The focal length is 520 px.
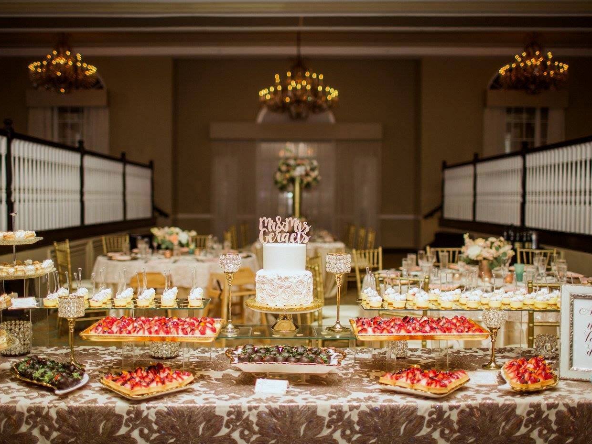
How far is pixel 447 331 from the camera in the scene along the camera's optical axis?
8.40 ft

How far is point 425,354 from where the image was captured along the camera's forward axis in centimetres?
292

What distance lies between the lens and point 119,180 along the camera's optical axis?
8.92 m

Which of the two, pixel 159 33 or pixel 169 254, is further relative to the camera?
pixel 159 33

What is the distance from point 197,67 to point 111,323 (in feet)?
33.7

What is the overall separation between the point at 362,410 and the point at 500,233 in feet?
21.5

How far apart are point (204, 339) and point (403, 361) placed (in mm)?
1085

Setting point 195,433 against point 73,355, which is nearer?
point 195,433

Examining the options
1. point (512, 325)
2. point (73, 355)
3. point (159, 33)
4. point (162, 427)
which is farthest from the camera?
point (159, 33)

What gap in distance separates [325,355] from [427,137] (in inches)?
384

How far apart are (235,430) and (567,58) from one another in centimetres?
1225

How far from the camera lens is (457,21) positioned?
8.72 meters

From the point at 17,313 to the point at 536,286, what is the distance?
3.21 metres

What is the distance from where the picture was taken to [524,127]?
11.8 meters

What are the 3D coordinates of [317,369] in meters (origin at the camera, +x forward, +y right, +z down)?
(2.37, 0.10, 0.67)

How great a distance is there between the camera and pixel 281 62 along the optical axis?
11917mm

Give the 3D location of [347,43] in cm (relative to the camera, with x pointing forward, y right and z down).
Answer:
(1098, 108, -377)

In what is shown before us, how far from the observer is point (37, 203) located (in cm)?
585

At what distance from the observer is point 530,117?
38.8 feet

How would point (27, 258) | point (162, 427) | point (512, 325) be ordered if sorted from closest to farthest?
point (162, 427), point (512, 325), point (27, 258)

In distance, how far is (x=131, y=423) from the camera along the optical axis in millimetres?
2143

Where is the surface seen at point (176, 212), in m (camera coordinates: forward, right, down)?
(12.06, -2.79, -0.22)

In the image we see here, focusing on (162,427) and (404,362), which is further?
(404,362)
